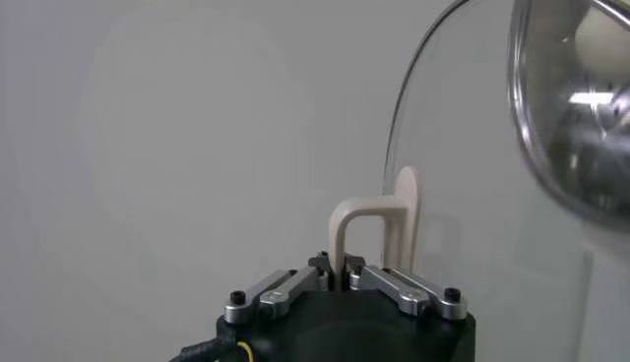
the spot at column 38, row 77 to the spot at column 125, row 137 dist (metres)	0.202
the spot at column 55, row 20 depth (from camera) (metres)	0.582
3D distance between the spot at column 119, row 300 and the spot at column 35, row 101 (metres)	0.395
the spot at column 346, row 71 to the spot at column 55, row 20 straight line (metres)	0.538
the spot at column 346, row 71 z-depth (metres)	0.504
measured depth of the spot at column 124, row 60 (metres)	0.573
